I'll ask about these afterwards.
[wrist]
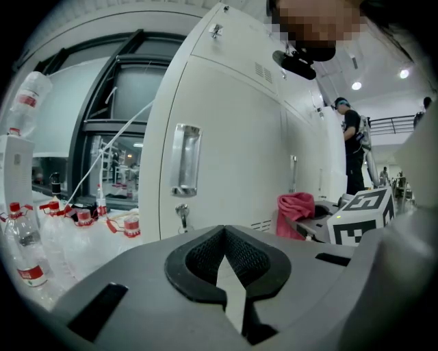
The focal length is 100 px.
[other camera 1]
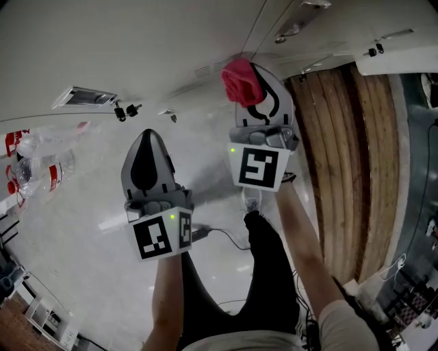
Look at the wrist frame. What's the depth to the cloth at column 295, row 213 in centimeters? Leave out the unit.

16.2

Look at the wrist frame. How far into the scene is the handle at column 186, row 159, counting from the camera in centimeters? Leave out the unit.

15.0

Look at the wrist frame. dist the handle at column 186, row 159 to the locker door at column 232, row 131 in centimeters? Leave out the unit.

10.0

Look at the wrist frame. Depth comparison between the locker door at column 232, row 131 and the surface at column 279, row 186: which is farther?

surface at column 279, row 186

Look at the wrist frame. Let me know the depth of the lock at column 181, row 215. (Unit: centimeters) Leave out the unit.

14.7

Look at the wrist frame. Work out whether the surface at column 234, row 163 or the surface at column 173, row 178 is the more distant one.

surface at column 234, row 163

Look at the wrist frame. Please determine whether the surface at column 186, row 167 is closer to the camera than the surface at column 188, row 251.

No.

